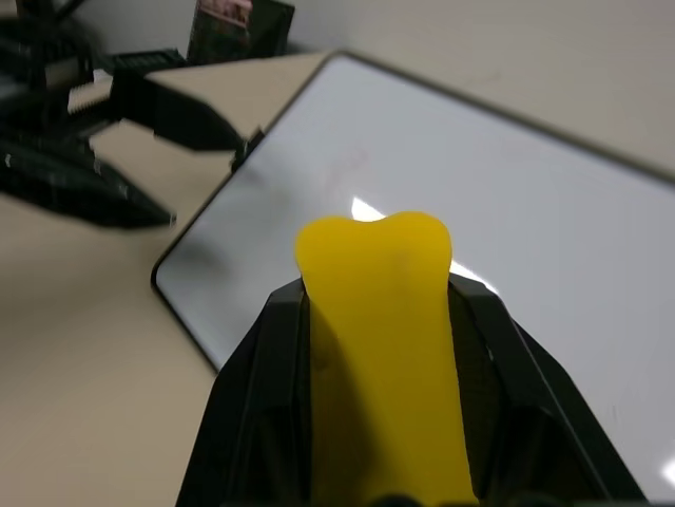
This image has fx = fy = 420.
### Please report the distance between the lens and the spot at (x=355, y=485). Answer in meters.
I'd say 0.077 m.

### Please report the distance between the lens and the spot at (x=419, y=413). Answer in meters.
I'd say 0.081 m.

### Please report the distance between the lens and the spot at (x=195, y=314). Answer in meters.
I'd say 0.248 m.

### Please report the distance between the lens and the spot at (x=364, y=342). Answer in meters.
I'd say 0.087 m.

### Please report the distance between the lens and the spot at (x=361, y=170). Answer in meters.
I'd say 0.259 m.

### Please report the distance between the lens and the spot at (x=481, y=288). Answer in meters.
I'd say 0.089 m.

